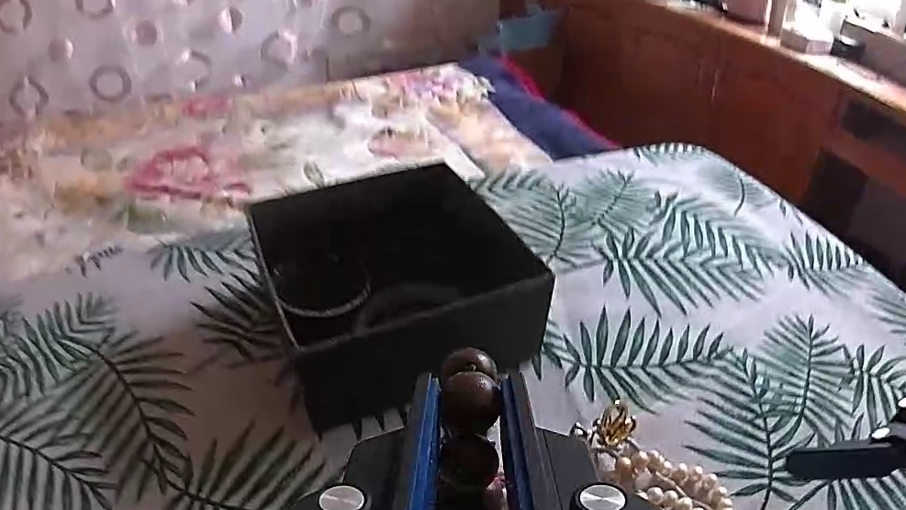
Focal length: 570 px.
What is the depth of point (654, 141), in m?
1.721
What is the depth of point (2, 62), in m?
1.405
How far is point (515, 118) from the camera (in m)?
1.325
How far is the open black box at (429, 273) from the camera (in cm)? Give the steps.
Actual size: about 13.9 cm
Edges: (282, 321), (524, 243)
Size in pixels = sqrt((524 - 282)^2 + (321 - 243)^2) = 254 px
Depth = focal length * actual size / size in pixels = 570 * 13.9 / 254 = 31.2 cm
